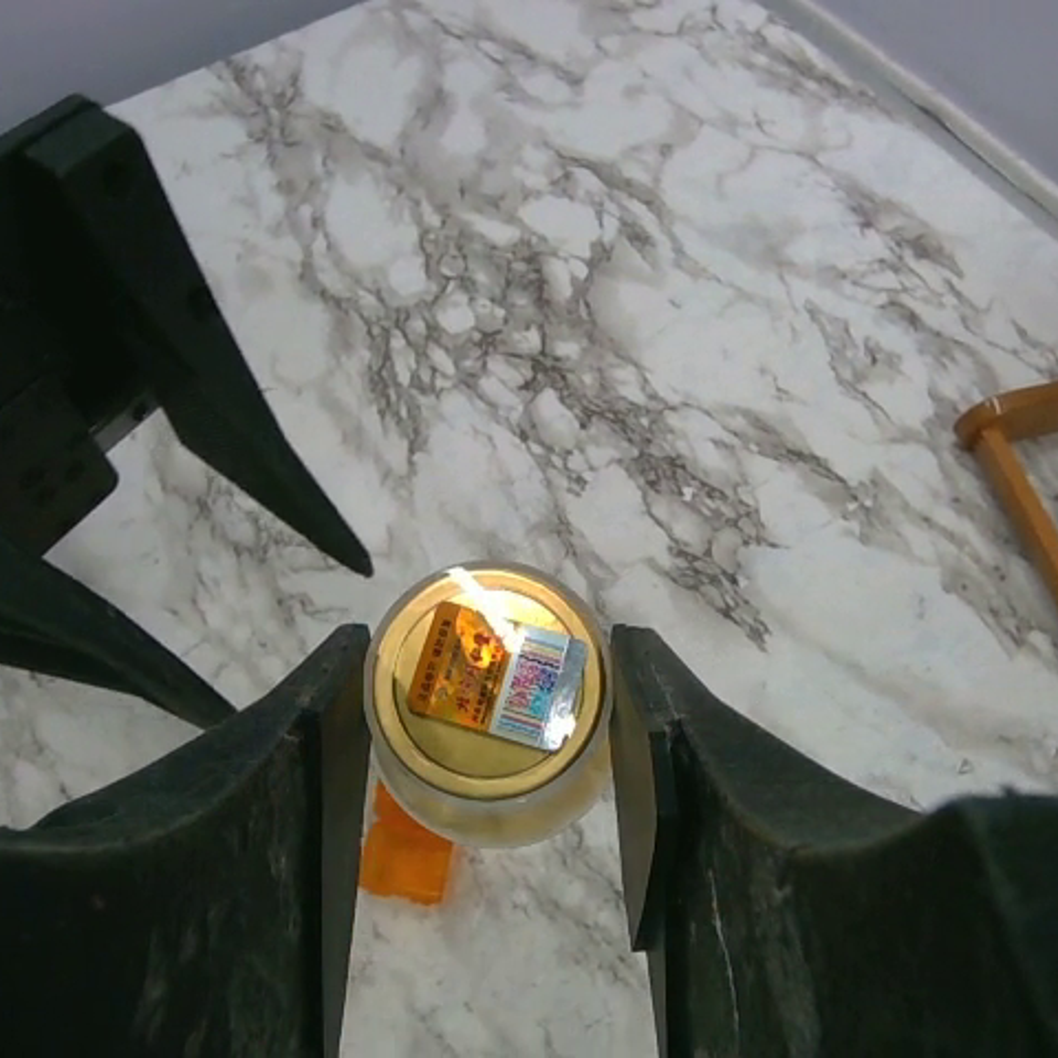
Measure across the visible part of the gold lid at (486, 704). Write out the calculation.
Physical size ≈ 3.6 cm
Edge pixels: (486, 565), (486, 799)
Size in pixels = 799 − 565 = 234 px
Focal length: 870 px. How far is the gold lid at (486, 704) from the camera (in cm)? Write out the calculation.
Distance from the camera = focal length × physical size ÷ size in pixels = 870 × 3.6 ÷ 234 = 13.4 cm
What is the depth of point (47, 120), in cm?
17.7
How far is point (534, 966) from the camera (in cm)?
35.9
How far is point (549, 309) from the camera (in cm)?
50.8
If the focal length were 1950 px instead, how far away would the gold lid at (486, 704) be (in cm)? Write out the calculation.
Distance from the camera = focal length × physical size ÷ size in pixels = 1950 × 3.6 ÷ 234 = 30.0 cm
